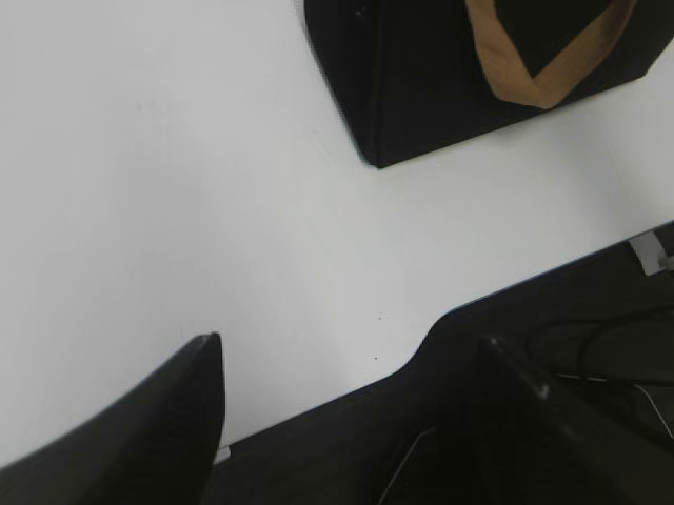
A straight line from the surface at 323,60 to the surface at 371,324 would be 23 cm long.
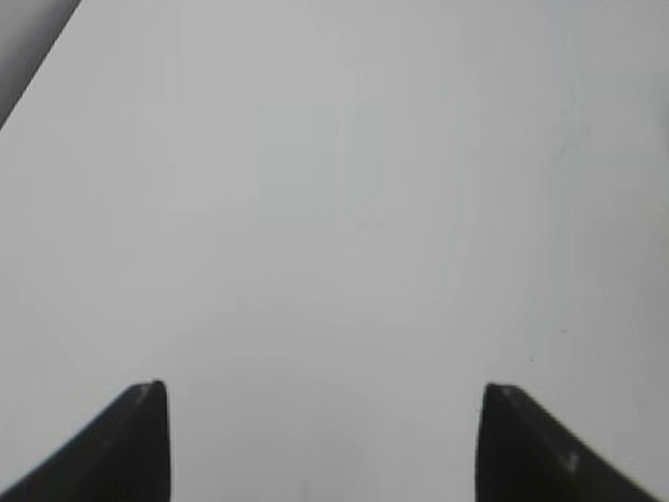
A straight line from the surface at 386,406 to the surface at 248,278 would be 10 cm long.
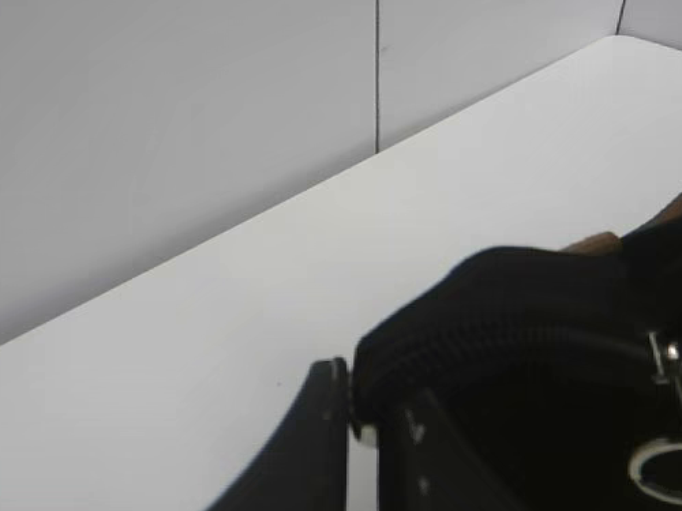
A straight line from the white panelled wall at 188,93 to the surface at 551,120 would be 36 cm long.
